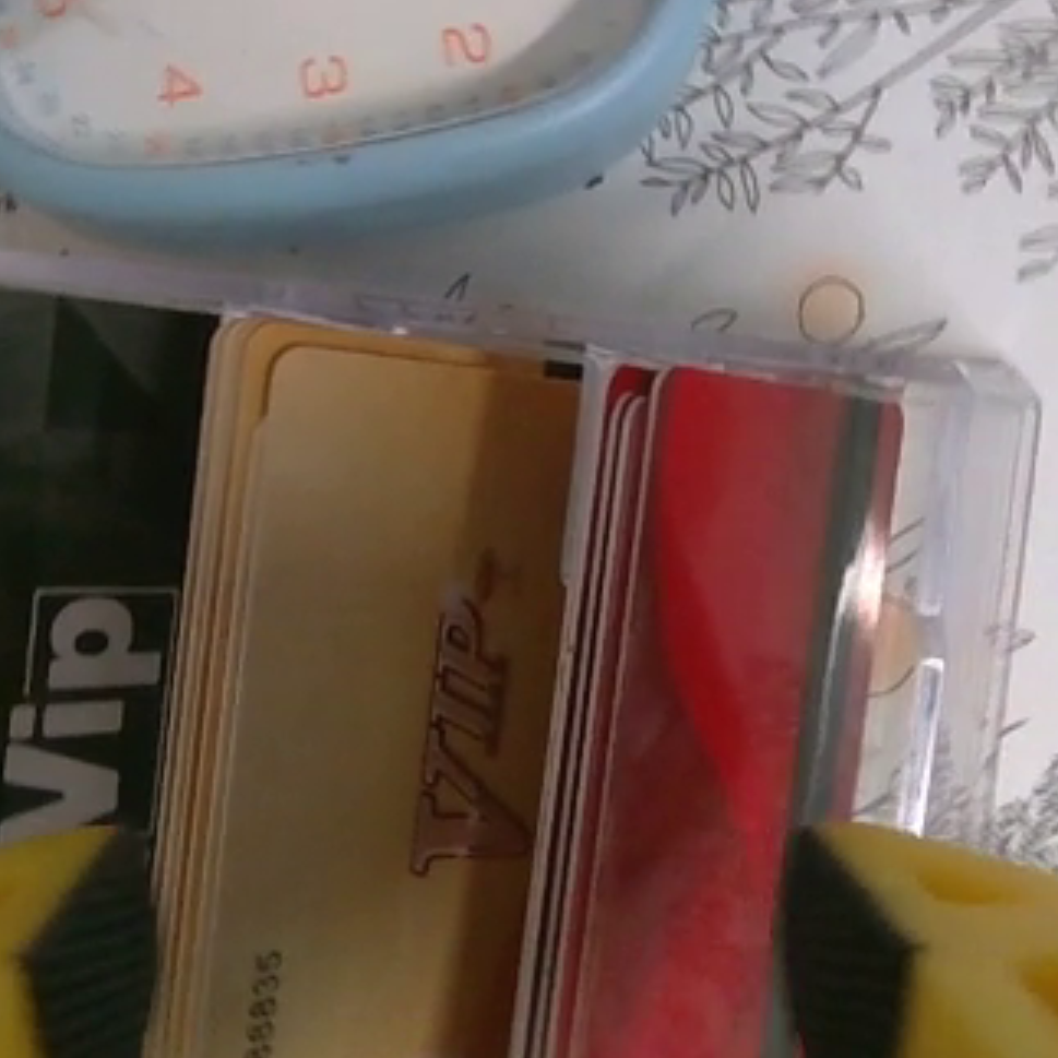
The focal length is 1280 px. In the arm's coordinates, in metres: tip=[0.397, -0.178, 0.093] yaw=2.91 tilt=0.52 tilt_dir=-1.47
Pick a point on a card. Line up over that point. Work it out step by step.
Card: pixel (391, 627)
Going straight down, the gripper lands at: (511, 806)
Error right in the image ≈ -0.012 m
Error up in the image ≈ 0.016 m
Image right, in the arm's axes = (cos(yaw), sin(yaw)) = (cos(2.91), sin(2.91)) = (-0.973, 0.230)
Image up, in the arm's axes = (-sin(yaw), cos(yaw)) = (-0.230, -0.973)
Move = error right * image right + error up * image up = -0.012 * (-0.973, 0.230) + 0.016 * (-0.230, -0.973) = (0.008, -0.018) m
Target = tip + move = (0.397, -0.178) + (0.008, -0.018) = (0.405, -0.196) m
Length of the move = sqrt(0.008^2 + (-0.018)^2) = 0.01970 m
Lined up to begin with (within 0.02 m)? 0.01970 < 0.02, so yes
